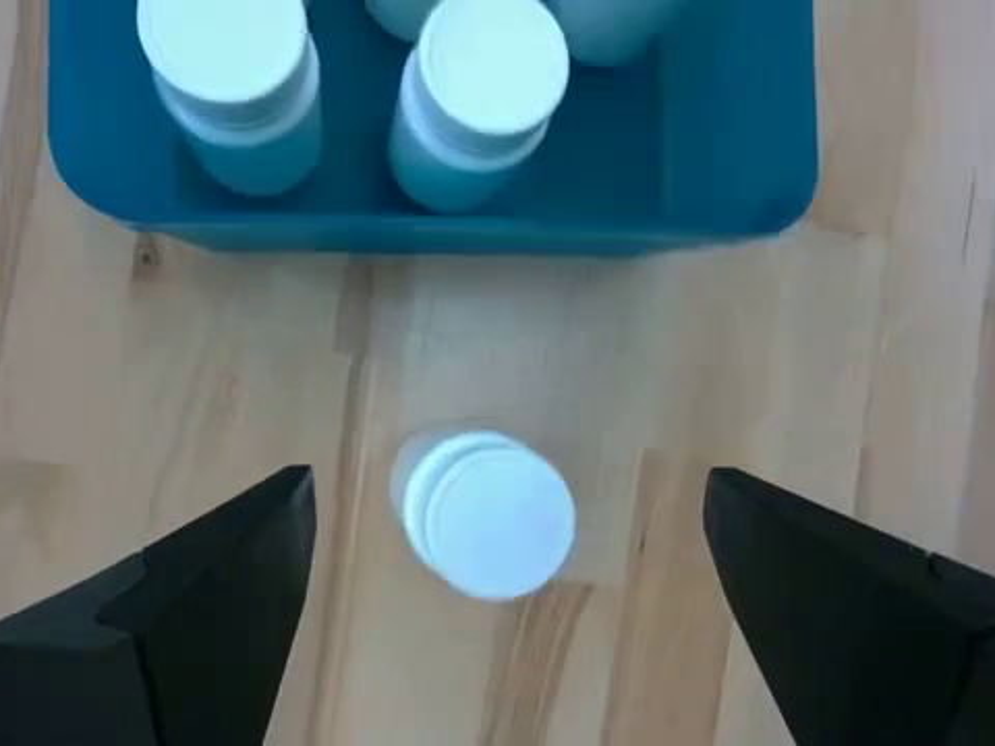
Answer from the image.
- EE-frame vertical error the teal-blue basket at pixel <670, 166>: up by 4 cm
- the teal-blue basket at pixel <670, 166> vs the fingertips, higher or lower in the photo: higher
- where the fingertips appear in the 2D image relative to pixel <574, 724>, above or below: above
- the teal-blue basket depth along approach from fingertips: 16 cm
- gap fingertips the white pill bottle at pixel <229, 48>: 13 cm
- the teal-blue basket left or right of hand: right
